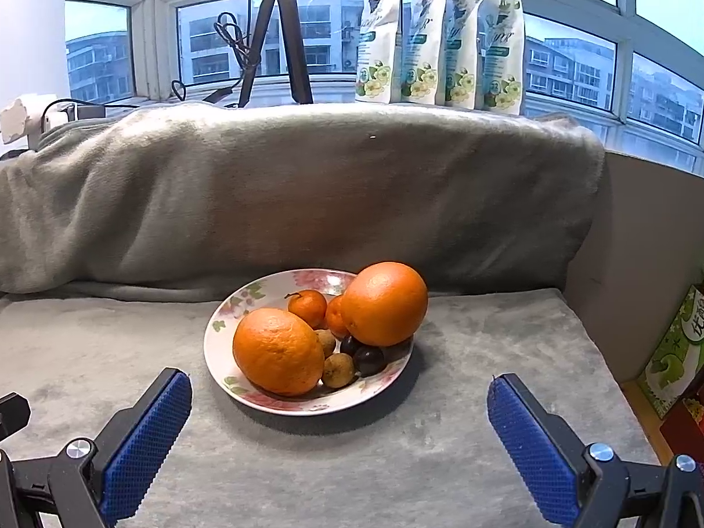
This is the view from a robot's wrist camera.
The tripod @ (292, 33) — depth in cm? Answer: 33.5 cm
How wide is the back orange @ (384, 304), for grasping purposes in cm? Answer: 6.9 cm
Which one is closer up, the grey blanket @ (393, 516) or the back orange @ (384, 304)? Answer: The grey blanket
